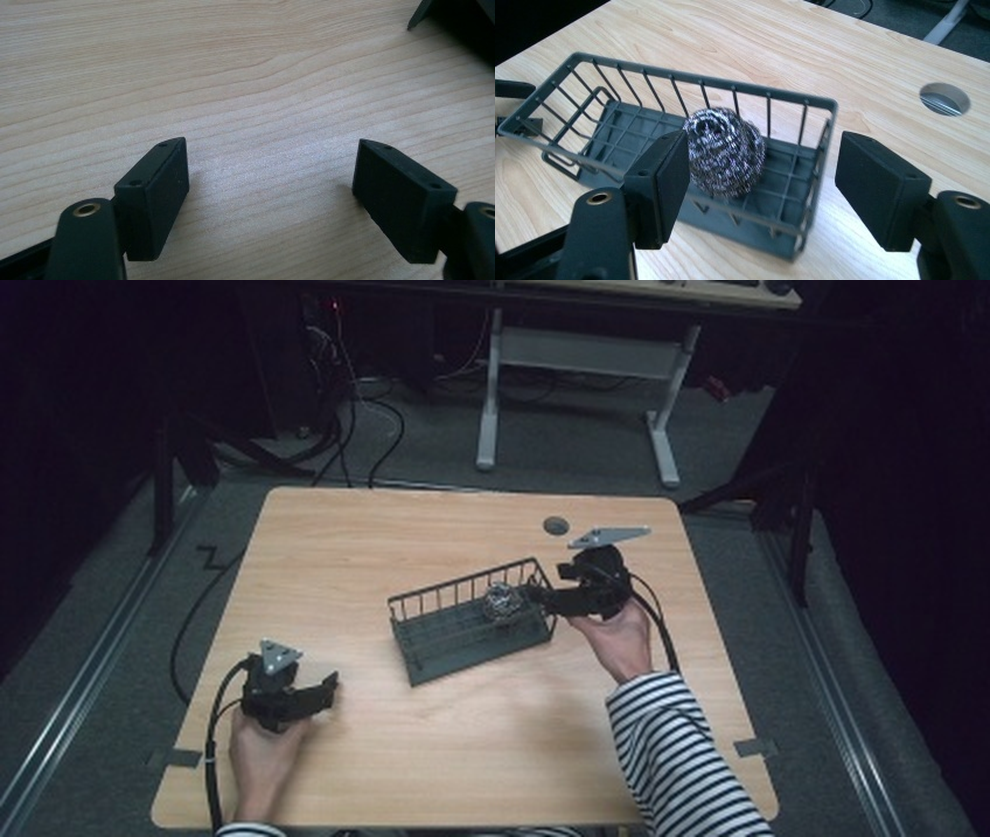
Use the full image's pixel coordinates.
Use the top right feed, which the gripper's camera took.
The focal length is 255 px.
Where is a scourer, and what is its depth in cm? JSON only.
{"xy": [725, 149], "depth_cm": 16.3}
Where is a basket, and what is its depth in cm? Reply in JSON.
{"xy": [729, 86], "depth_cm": 19.0}
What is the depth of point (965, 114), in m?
0.272
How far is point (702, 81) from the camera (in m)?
0.195
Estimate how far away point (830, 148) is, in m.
0.265
